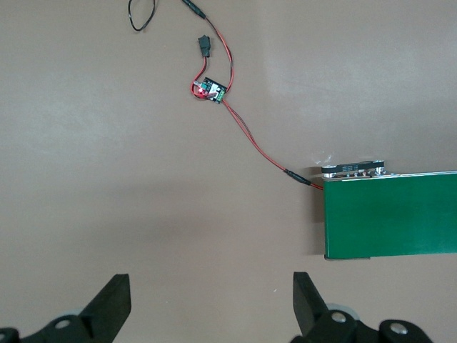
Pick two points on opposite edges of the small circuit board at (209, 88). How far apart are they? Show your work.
Physical span ≈ 5.2 cm
Opposite edges: (200, 84), (223, 96)
Span in pixels = √((223 - 200)² + (96 - 84)²) = 26 px
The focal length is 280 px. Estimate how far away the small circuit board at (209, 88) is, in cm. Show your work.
Distance from the camera = focal length · physical span / span in pixels = 280 · 5.2 / 26 = 56.0 cm
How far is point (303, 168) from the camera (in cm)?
56.8
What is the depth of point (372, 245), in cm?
50.8
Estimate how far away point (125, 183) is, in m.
0.598
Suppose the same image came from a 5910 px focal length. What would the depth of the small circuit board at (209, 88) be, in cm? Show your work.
Distance from the camera = focal length · physical span / span in pixels = 5910 · 5.2 / 26 = 1182.0 cm
